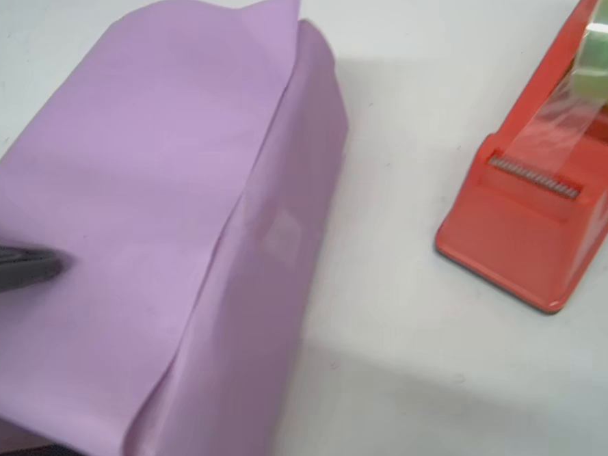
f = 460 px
> How far into the scene is pixel (x=7, y=100), counting from the camera?
Looking through the camera, pixel (x=7, y=100) is about 36.7cm away.
> quick q: pixel (x=204, y=410) under 9cm from the cam? (yes/no)
no
> I want to know how far pixel (x=351, y=223) is from the camera.
By my estimate, pixel (x=351, y=223) is 25.2cm from the camera.
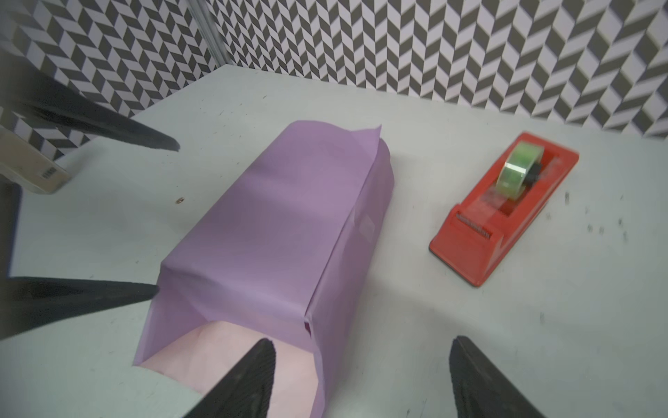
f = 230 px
> How far into the scene is pixel (x=530, y=348), counting from the camera?
Looking through the camera, pixel (x=530, y=348) is about 18.8cm away.
> quick q: pixel (x=276, y=155) under 20cm from the cam? (yes/no)
no
> I want to know how far pixel (x=223, y=358) is from the camera.
By my estimate, pixel (x=223, y=358) is 20.8cm from the camera.
